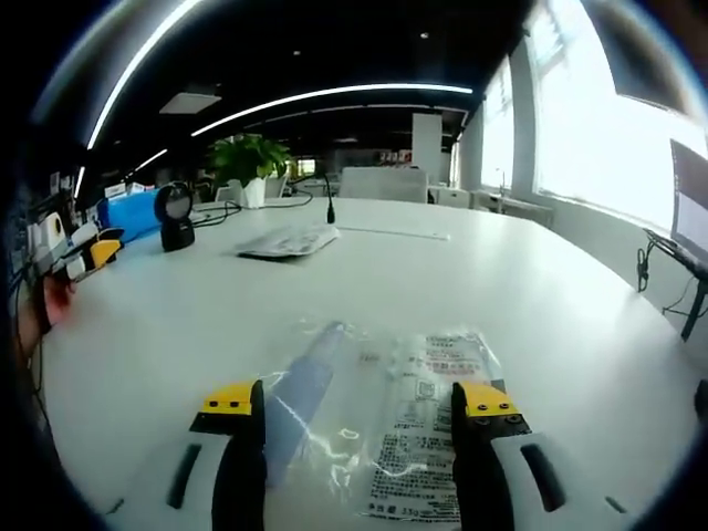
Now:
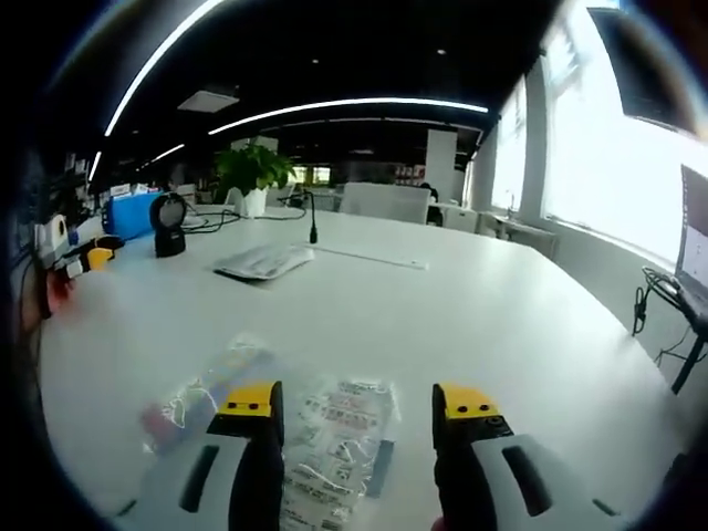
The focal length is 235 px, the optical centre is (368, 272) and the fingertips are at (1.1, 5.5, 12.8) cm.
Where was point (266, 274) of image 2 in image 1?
[300, 251]
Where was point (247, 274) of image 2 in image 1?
[278, 253]
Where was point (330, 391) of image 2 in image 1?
[424, 346]
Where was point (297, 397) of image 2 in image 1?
[394, 356]
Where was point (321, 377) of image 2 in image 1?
[410, 336]
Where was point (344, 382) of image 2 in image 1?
[433, 336]
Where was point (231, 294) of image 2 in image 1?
[264, 275]
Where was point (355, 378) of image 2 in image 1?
[442, 332]
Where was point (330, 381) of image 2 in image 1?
[418, 338]
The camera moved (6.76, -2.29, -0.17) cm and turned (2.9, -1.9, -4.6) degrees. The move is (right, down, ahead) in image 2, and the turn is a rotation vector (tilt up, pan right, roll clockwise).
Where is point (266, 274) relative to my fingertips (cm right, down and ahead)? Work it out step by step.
Match in image 1: (300, 251)
Lens distortion: too large to triangulate
Depth ≈ 31.5 cm
Right of the camera ≈ -14.6 cm
Down from the camera ≈ 0.3 cm
Offset = (right, down, depth) - fingertips = (-14.6, 0.3, 31.5) - (1.1, 5.5, 12.8) = (-15.7, -5.2, 18.7) cm
Between the fingers? no
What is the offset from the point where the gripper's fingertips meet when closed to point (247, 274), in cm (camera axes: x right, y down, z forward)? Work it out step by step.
Match in image 1: (278, 253)
Lens distortion: too large to triangulate
Depth ≈ 30.8 cm
Right of the camera ≈ -17.5 cm
Down from the camera ≈ 0.3 cm
Offset = (right, down, depth) - fingertips = (-17.5, 0.3, 30.8) - (1.1, 5.5, 12.8) = (-18.6, -5.2, 18.0) cm
Between the fingers? no
